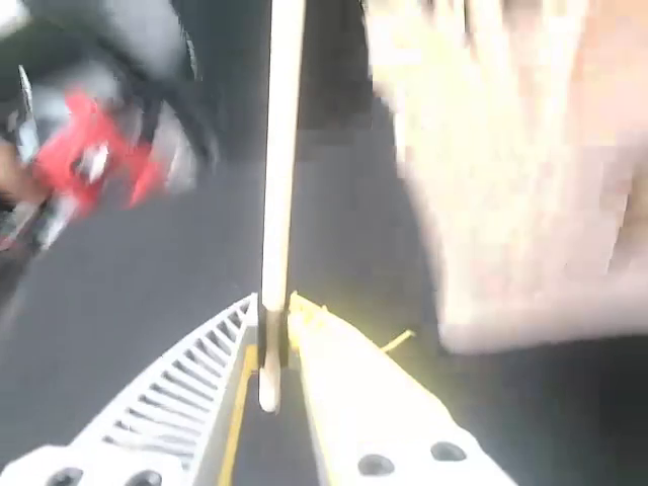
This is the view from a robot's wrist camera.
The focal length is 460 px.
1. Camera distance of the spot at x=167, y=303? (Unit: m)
0.476 m.
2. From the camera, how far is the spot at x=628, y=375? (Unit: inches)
11.2 in.
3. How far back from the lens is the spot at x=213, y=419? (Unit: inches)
3.3 in.
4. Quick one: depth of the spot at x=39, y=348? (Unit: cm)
50.8 cm.
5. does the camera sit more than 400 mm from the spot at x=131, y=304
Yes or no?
Yes.
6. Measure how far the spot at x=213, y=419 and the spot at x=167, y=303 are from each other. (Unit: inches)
16.3 in.
